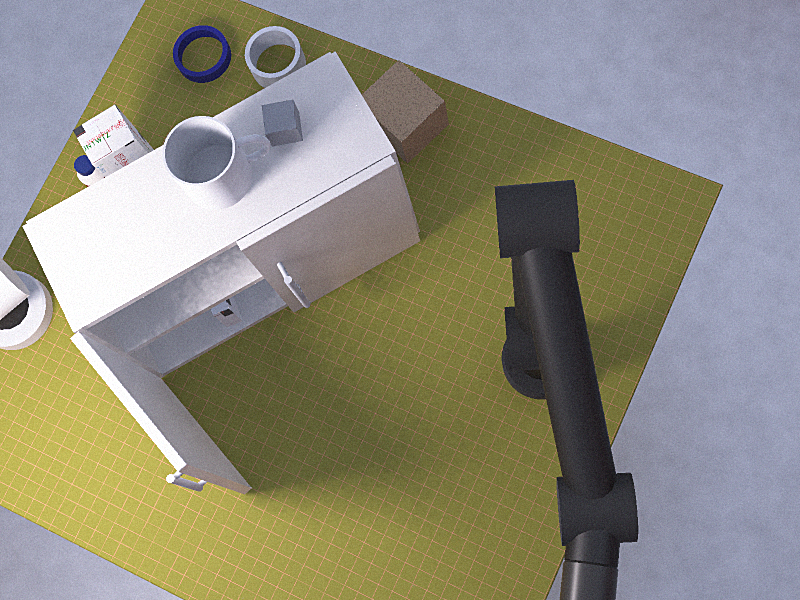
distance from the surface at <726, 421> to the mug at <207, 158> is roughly 1.50 m
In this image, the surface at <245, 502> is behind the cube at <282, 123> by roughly 0.26 m.
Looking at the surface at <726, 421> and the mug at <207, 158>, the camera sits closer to the mug at <207, 158>.
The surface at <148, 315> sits 1.59 m from the camera.
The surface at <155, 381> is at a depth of 1.67 m.
